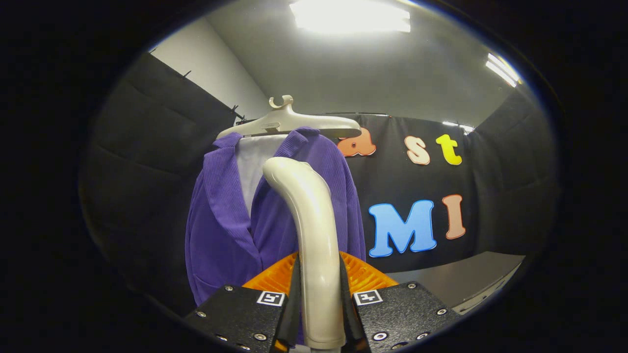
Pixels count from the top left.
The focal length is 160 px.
Tell me the distance between the camera and the steamer handle at column 314, row 236. Give it in centimeters.

11.4 cm

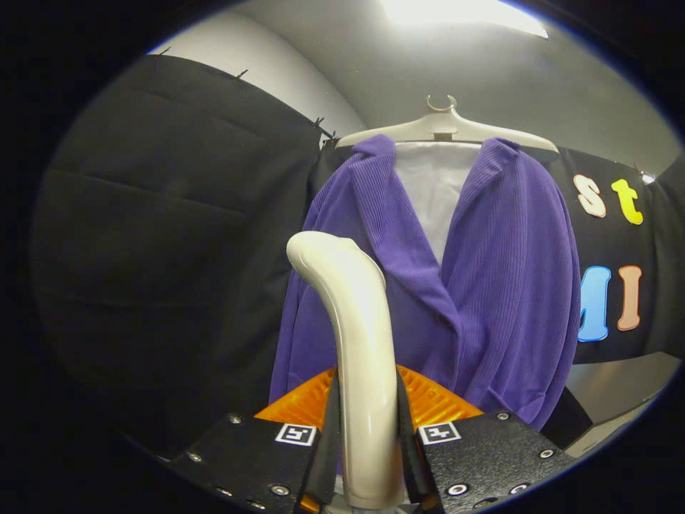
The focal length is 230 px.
Tell me the distance between the camera and the white panel at column 434, row 189. Give it in centimeters.

26.4 cm

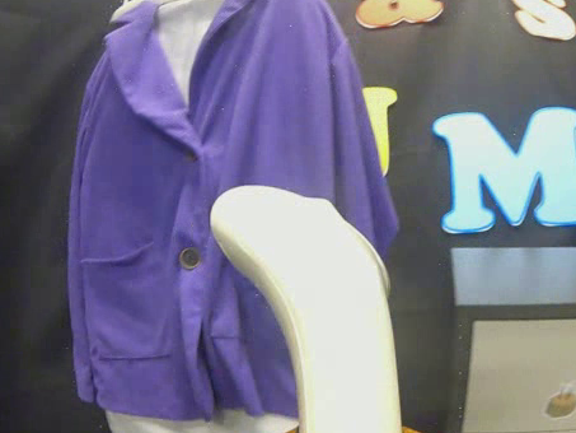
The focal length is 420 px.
Tell me the distance between the camera and the purple jacket at column 183, row 199. Give it in centimeters.

43.4 cm

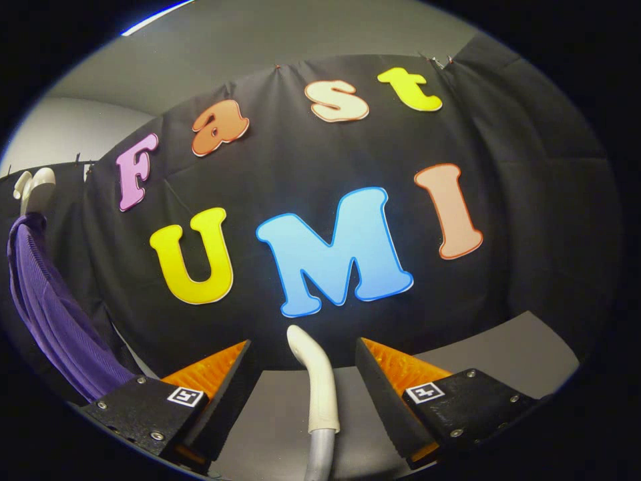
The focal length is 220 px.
Tell me the distance between the camera and the point at column 191, row 311. Give it in centimeters.

58.0 cm

